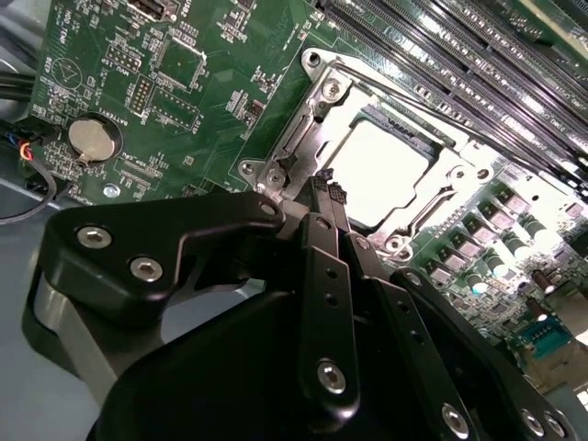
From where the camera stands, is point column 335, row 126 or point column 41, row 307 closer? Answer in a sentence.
In the comparison between point column 335, row 126 and point column 41, row 307, the closer to the camera is point column 41, row 307.
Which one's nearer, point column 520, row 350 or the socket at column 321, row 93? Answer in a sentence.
Of point column 520, row 350 and the socket at column 321, row 93, nearest the camera position is the socket at column 321, row 93.
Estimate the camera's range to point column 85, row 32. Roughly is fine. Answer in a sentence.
The camera sees point column 85, row 32 at a depth of 142 mm.
